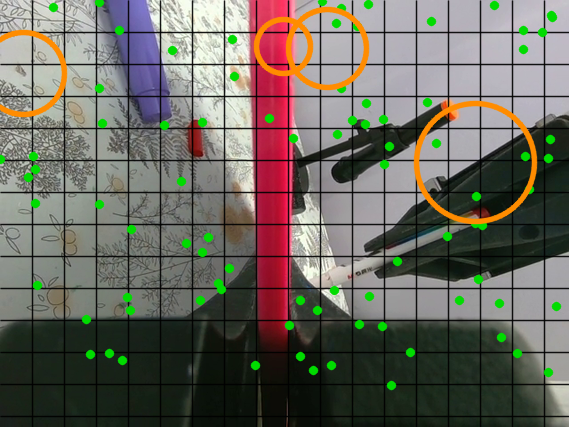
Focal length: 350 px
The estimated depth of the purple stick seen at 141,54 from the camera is 29.3 cm.
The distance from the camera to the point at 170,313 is 27.1 cm.
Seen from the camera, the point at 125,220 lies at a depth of 25.8 cm.
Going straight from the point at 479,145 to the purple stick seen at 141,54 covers 62.7 cm.
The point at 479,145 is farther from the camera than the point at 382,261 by 46.4 cm.
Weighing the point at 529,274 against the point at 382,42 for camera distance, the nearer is the point at 529,274.
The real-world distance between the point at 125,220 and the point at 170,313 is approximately 8.0 cm.
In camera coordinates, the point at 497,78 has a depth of 65.3 cm.
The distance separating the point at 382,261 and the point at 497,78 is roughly 64.3 cm.
